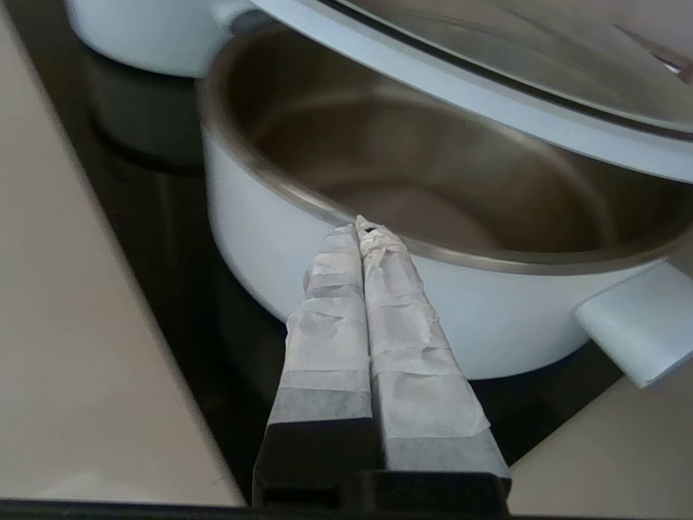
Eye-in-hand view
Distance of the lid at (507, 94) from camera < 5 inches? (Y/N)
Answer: N
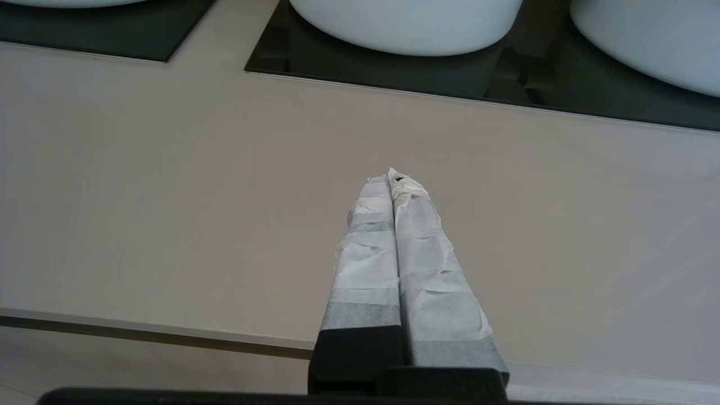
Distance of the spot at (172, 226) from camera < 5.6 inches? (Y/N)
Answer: N
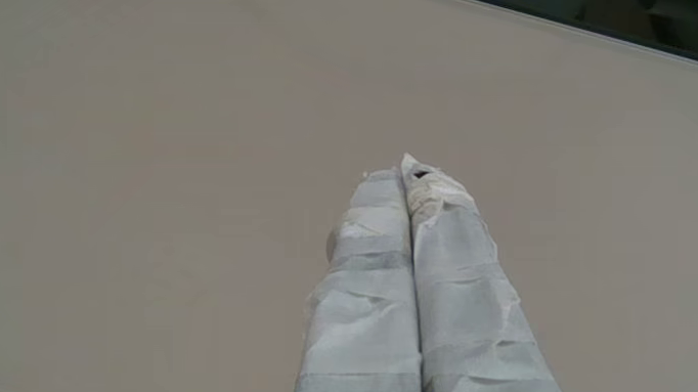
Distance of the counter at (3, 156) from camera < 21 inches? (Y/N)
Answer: Y
